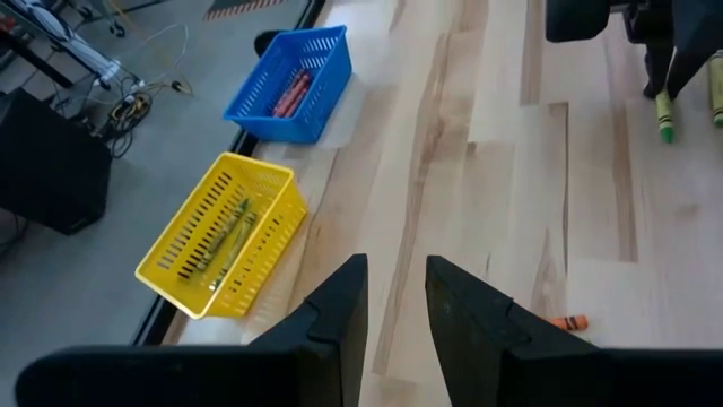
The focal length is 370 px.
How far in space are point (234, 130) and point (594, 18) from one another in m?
2.017

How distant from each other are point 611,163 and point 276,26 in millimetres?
2618

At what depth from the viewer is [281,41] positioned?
487 mm

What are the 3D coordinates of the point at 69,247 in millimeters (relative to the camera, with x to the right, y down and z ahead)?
(-1690, 229, 2072)

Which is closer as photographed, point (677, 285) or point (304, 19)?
point (677, 285)

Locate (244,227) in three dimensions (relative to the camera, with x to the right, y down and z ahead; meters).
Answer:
(-0.128, 0.022, 0.390)

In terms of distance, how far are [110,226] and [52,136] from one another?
2.005ft

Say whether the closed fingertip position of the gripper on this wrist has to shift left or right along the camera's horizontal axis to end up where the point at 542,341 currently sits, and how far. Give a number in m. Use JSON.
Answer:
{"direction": "right", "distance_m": 0.019}

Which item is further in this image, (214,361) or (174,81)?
(174,81)

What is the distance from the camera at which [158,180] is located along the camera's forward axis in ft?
6.811

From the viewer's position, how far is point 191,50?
2.810 meters

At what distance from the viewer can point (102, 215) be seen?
6.898 feet

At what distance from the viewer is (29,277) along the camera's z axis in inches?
80.93

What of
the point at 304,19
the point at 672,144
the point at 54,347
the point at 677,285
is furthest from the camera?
the point at 54,347

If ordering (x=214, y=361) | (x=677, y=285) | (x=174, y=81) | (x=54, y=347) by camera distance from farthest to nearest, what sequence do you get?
1. (x=174, y=81)
2. (x=54, y=347)
3. (x=677, y=285)
4. (x=214, y=361)

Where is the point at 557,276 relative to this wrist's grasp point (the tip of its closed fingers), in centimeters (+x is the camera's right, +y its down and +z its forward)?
(13.0, 3.2, 15.6)

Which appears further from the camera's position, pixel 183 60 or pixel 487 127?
pixel 183 60

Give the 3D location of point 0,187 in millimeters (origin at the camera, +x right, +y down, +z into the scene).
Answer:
(-1762, -96, 1756)

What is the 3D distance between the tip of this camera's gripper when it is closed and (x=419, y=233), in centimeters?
21.9

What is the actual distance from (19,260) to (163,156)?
42.04 inches

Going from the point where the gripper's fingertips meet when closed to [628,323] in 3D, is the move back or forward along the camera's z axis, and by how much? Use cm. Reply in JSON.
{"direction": "forward", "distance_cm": 12.6}

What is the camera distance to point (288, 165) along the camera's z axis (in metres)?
0.434

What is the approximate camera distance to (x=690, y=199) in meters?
0.259

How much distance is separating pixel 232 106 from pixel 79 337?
1827mm

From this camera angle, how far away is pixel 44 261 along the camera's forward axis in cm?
208.2

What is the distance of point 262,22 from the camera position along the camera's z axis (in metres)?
2.603

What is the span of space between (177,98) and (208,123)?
0.519m
